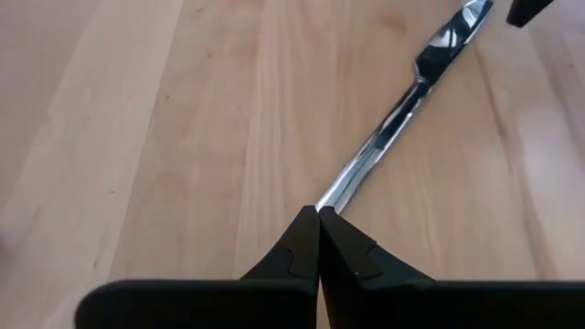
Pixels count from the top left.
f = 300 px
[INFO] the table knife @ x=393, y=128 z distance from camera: 6.2in
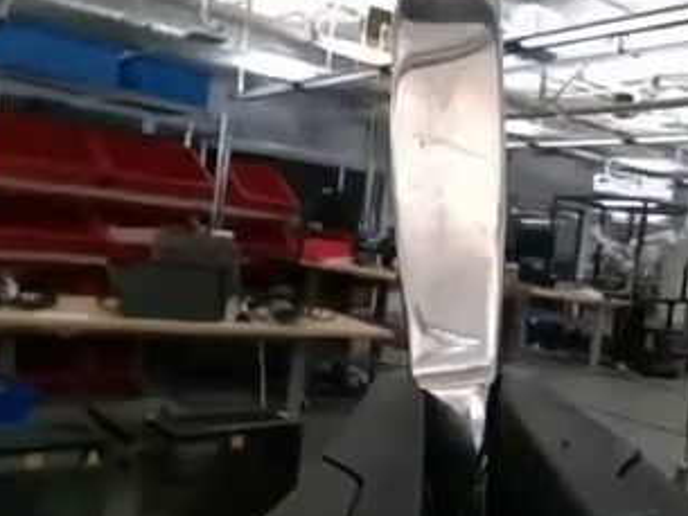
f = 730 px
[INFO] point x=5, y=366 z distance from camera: 114.3in
